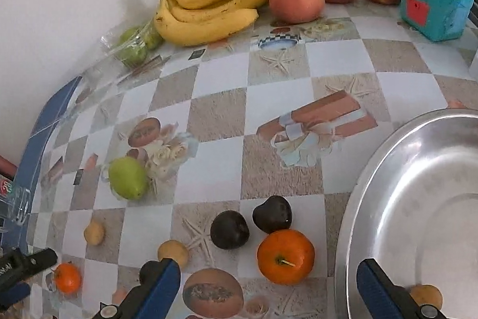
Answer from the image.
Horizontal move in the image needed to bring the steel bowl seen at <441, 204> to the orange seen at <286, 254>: left.
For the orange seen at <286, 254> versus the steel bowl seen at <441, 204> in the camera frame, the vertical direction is down.
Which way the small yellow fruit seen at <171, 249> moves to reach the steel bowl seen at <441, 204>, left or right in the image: right.
